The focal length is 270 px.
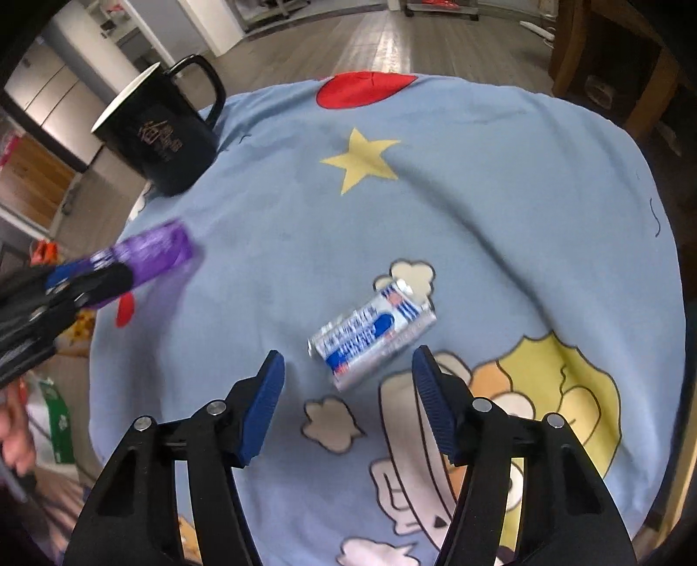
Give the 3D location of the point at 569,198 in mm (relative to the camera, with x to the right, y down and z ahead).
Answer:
(135, -55, 117)

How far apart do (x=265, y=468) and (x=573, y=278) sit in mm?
194

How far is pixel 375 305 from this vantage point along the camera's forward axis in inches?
4.90

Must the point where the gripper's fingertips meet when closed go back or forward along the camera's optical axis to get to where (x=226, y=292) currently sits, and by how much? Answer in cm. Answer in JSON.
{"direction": "forward", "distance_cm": 2.6}

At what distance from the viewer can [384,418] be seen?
114 millimetres

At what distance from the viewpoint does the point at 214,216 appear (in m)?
0.18

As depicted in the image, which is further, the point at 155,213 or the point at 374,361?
the point at 155,213

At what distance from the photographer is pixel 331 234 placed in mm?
150

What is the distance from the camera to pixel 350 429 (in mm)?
117

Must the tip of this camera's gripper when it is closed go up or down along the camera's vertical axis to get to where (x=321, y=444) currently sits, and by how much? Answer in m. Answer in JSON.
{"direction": "down", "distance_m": 0.042}

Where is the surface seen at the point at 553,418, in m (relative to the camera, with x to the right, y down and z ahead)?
(0.067, 0.043, 0.062)

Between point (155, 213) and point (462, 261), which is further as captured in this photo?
point (155, 213)

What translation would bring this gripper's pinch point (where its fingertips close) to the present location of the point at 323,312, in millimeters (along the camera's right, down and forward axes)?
(-15, -24, 9)

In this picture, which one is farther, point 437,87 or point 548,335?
point 437,87

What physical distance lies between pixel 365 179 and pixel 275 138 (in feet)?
0.30

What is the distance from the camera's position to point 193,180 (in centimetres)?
20.0

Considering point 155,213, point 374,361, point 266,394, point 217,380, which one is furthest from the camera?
point 155,213

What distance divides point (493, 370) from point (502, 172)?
0.375 ft

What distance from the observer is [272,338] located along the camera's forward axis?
140 millimetres

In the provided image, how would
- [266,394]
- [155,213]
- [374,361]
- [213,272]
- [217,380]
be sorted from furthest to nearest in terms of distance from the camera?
[155,213], [213,272], [217,380], [374,361], [266,394]

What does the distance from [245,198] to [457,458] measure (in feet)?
0.63

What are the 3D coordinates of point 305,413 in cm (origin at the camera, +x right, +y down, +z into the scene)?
(-2.3, 6.4, 12.4)

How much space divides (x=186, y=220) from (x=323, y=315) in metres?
0.15

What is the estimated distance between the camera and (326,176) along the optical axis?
0.16 m

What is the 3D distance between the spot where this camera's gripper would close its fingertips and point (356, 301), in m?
0.03

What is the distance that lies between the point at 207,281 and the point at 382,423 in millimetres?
138

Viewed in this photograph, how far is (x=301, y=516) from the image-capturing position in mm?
103
